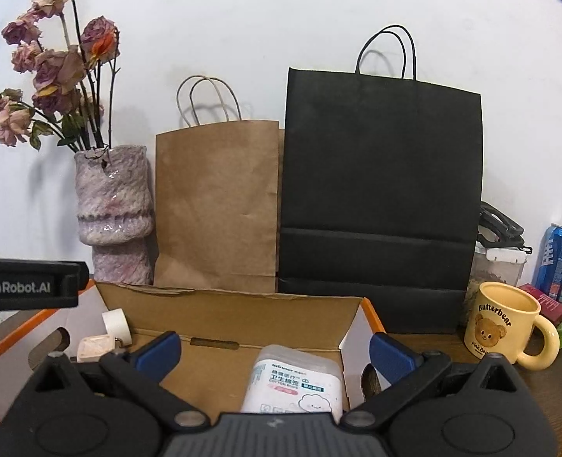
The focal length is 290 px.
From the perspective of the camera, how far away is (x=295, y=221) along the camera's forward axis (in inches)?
13.55

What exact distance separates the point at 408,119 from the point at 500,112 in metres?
0.25

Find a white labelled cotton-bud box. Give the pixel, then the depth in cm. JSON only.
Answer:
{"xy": [293, 385], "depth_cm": 16.1}

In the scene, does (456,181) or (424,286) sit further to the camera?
(424,286)

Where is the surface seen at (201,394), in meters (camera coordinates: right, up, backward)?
(-0.074, -0.151, -0.228)

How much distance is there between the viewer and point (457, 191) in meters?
0.30

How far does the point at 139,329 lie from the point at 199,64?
42.3 centimetres

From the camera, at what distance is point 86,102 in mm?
341

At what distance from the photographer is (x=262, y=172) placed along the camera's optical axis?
39.0cm

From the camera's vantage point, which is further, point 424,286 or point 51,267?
point 424,286

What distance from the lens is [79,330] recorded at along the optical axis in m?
0.25

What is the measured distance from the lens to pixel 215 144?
0.39 meters

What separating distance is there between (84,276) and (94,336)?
0.546 ft

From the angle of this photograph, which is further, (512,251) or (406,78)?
(406,78)

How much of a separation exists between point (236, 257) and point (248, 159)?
0.14m

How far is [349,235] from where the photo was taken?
33.7 centimetres

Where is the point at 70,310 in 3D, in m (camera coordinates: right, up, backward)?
(-0.234, -0.083, -0.249)

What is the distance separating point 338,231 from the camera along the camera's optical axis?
339 mm
